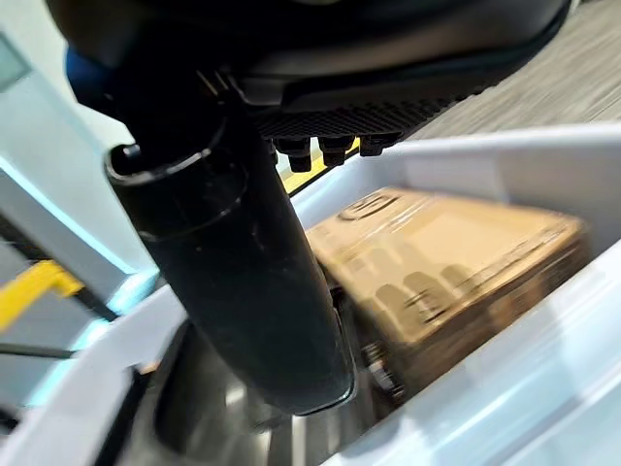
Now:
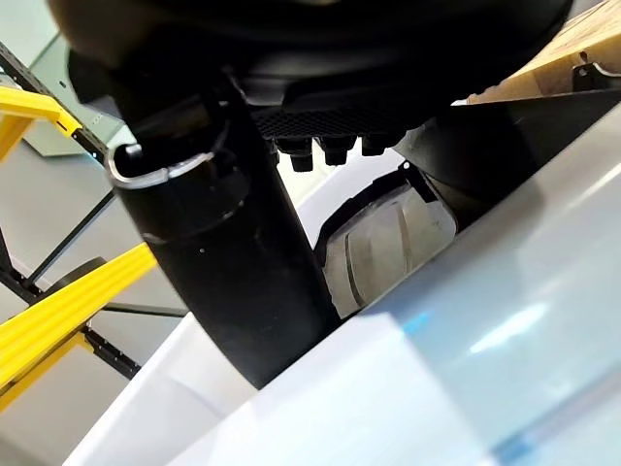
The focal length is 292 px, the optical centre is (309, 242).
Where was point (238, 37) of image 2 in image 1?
on the gripper
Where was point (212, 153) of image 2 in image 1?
moved
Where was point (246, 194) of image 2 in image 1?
on the gripper
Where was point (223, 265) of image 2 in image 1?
on the gripper
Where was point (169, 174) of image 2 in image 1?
moved
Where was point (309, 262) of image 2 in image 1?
on the gripper
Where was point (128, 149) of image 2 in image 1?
on the gripper
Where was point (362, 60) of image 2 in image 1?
on the gripper
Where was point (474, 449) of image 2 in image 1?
out of view
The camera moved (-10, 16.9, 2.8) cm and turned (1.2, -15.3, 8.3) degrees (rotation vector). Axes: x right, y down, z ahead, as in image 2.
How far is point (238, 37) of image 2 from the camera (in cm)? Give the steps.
In image 1: it moves with the camera, so can't triangulate
Depth ≈ 4.5 cm
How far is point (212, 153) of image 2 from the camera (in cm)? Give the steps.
In image 1: it moved, so can't triangulate
Depth ≈ 5.2 cm
